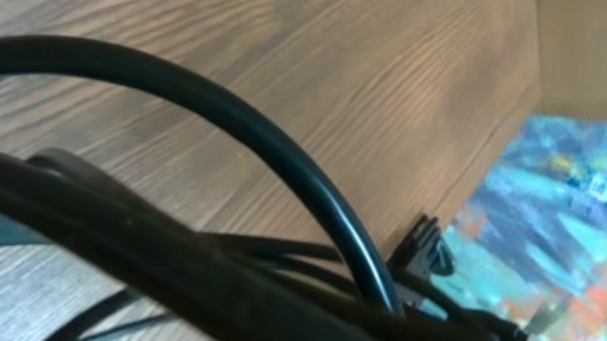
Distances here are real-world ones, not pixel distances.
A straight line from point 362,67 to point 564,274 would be 83.9 cm long.
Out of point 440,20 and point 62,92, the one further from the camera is point 440,20.
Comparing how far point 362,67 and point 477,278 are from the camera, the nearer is point 362,67.
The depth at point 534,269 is 115.7 cm.
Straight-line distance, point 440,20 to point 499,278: 81.9 cm.
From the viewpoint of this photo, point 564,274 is 111.3 cm away.
